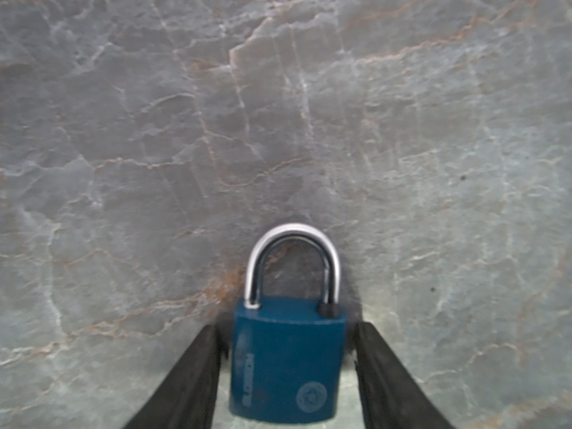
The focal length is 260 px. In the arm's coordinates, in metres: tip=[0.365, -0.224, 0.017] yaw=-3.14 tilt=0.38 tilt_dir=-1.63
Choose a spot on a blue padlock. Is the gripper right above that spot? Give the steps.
Blue padlock: at (286, 360)
Where the gripper would land: (281, 343)
Error right in the picture ≈ 0.001 m
Error up in the picture ≈ 0.001 m
Picture right, in the arm's axes = (cos(yaw), sin(yaw)) = (cos(-3.14), sin(-3.14)) = (-1.000, -0.002)
Picture up, in the arm's axes = (-sin(yaw), cos(yaw)) = (0.002, -1.000)
Move = error right · picture right + error up · picture up = 0.001 · (-1.000, -0.002) + 0.001 · (0.002, -1.000) = (-0.001, -0.001) m
New position = tip + move = (0.365, -0.224) + (-0.001, -0.001) = (0.364, -0.225) m
Distance to move = √((-0.001)² + (-0.001)²) = 0.001 m
Lined up (within 0.02 m)? 0.001 < 0.02, so yes
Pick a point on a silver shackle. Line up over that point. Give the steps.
Silver shackle: at (293, 230)
Where the gripper would land: (281, 343)
Error right in the picture ≈ 0.004 m
Error up in the picture ≈ 0.038 m
Picture right, in the arm's axes = (cos(yaw), sin(yaw)) = (cos(-3.14), sin(-3.14)) = (-1.000, -0.002)
Picture up, in the arm's axes = (-sin(yaw), cos(yaw)) = (0.002, -1.000)
Move = error right · picture right + error up · picture up = 0.004 · (-1.000, -0.002) + 0.038 · (0.002, -1.000) = (-0.004, -0.038) m
New position = tip + move = (0.365, -0.224) + (-0.004, -0.038) = (0.361, -0.262) m
Distance to move = √((-0.004)² + (-0.038)²) = 0.038 m
Already lined up (within 0.02 m)? 0.038 ≥ 0.02, so no
